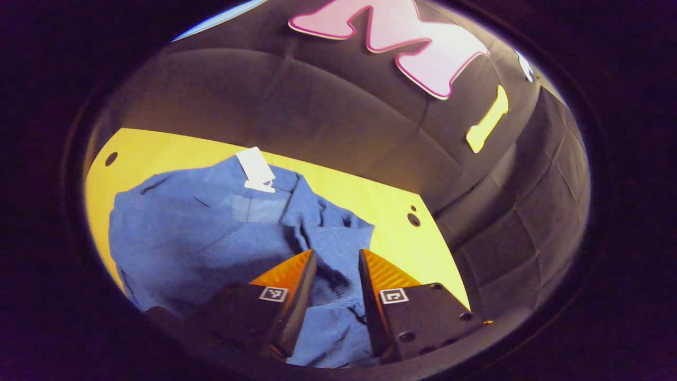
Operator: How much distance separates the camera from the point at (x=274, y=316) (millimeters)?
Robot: 52
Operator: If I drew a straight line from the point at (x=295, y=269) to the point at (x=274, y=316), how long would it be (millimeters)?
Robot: 59
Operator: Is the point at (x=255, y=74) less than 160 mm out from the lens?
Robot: no
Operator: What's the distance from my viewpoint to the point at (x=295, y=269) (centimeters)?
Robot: 11.0
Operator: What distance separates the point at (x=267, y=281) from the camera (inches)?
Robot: 3.5
